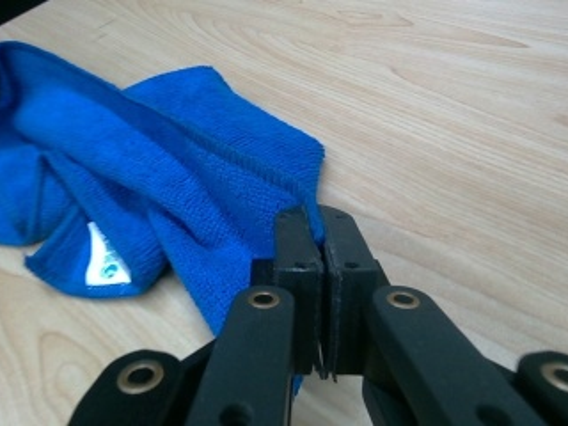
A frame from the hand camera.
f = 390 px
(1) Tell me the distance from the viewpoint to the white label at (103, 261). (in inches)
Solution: Looks like 6.8 inches.
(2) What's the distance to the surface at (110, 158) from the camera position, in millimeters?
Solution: The camera is 188 millimeters from the surface at (110, 158).
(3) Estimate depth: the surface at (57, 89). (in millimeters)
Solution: About 223 millimeters from the camera.
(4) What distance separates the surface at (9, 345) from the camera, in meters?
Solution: The surface at (9, 345) sits about 0.163 meters away.
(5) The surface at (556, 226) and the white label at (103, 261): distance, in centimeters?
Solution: 19.0 centimeters
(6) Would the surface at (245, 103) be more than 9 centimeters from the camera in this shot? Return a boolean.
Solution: True
